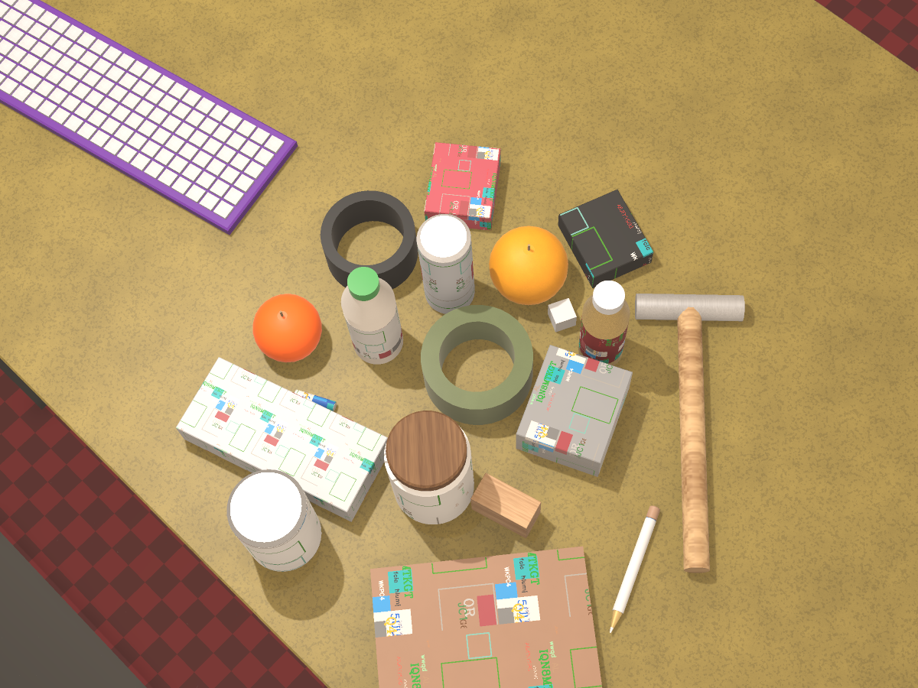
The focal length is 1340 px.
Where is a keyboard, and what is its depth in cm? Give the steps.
Position in the image: (135, 115)
Endpoints: (100, 160), (154, 63)
Apparent size = sqrt((154 - 100)^2 + (160 - 63)^2) = 111 px
True size: about 13.1 cm
Depth = focal length * true size / apparent size = 1340 * 13.1 / 111 = 158.1 cm
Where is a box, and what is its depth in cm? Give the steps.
Position in the image: (463, 183)
Endpoints: (429, 180), (496, 190)
Apparent size = sqrt((496 - 429)^2 + (190 - 180)^2) = 68 px
True size: about 7.3 cm
Depth = focal length * true size / apparent size = 1340 * 7.3 / 68 = 143.9 cm
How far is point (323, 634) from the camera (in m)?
1.29
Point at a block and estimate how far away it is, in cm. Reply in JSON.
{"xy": [561, 315], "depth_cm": 138.3}
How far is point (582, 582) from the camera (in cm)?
128.4
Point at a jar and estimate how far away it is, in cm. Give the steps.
Position in the image: (430, 467)
Endpoints: (390, 480), (470, 454)
Apparent size = sqrt((470 - 390)^2 + (480 - 454)^2) = 84 px
True size: about 7.8 cm
Depth = focal length * true size / apparent size = 1340 * 7.8 / 84 = 124.4 cm
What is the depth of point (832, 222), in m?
1.44
